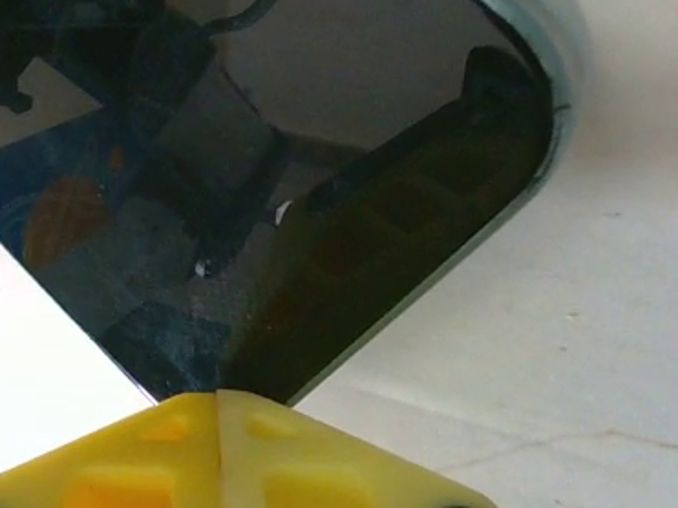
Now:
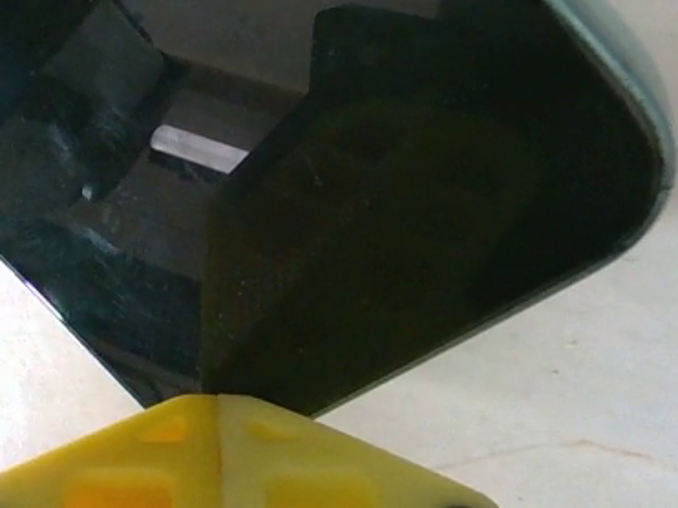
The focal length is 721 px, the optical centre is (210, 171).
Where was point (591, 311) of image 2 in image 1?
[585, 279]
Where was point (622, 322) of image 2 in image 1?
[621, 289]
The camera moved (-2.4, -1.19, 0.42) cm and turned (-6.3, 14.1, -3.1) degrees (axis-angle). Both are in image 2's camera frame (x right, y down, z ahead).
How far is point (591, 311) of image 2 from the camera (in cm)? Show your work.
In image 1: (585, 279)
Lens distortion: small
With the camera's turn undone = (585, 279) rotated by (6.3, -14.1, 3.1) degrees = (375, 206)
Parallax in x = 375 − 591 = -216 px
Pixels from centre = 375 − 210 = 165 px
Depth = (focal length × move right − pixels from centre × move ahead) ÷ parallax = (721 × (-2.4) − 165 × 0.42) ÷ (-216) = (-1730.4 − 69.3) ÷ (-216) = -1799.7 ÷ (-216) = 8.3 cm
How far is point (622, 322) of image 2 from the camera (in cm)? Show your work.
In image 1: (621, 289)
Lens distortion: small
With the camera's turn undone = (621, 289) rotated by (6.3, -14.1, 3.1) degrees = (404, 216)
Parallax in x = 404 − 622 = -218 px
Pixels from centre = 404 − 210 = 194 px
Depth = (focal length × move right − pixels from centre × move ahead) ÷ parallax = (721 × (-2.4) − 194 × 0.42) ÷ (-218) = (-1730.4 − 81.48) ÷ (-218) = -1811.88 ÷ (-218) = 8.3 cm
